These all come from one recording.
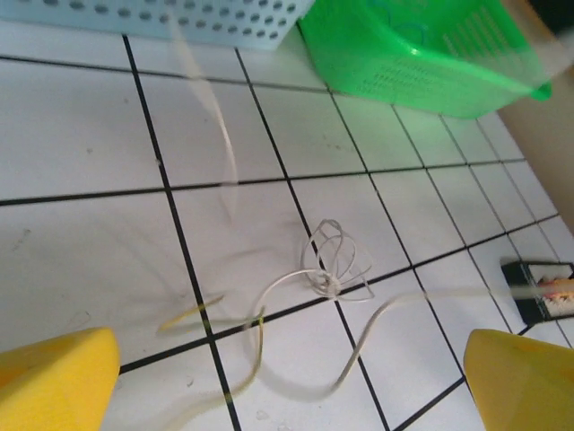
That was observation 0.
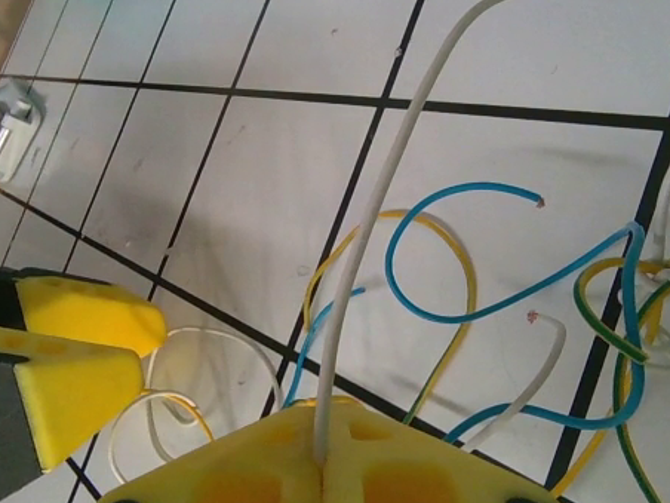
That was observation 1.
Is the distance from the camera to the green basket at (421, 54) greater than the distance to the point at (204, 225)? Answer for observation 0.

yep

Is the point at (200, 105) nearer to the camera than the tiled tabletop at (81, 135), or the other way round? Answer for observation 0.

tiled tabletop at (81, 135)

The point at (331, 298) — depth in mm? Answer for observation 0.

264

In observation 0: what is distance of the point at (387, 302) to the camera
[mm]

290

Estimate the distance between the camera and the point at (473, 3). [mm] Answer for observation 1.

205

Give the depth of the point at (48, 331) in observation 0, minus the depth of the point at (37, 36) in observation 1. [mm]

-348

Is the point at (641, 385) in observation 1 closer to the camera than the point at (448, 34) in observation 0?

yep

